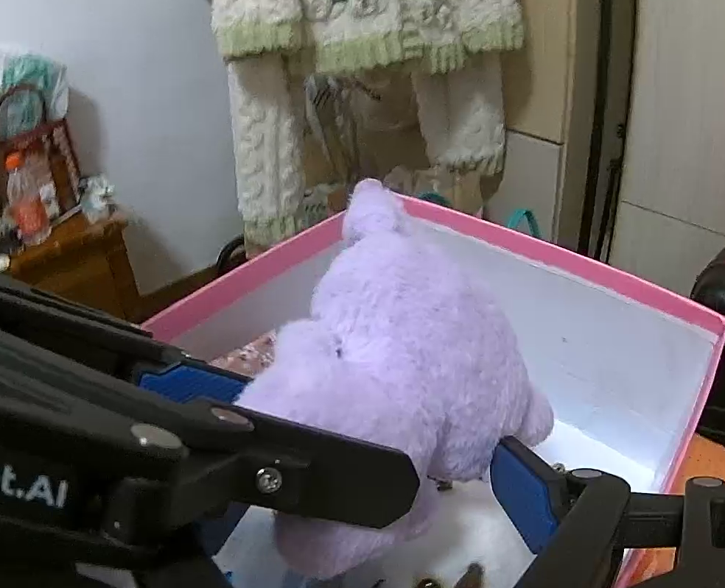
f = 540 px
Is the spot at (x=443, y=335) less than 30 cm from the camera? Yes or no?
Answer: yes
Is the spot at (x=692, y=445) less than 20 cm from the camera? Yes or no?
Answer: no
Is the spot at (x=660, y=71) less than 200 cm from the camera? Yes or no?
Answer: yes
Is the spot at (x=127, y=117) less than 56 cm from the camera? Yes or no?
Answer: no
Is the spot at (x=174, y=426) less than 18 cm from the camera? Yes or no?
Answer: yes
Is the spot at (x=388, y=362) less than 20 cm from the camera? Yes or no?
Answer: yes
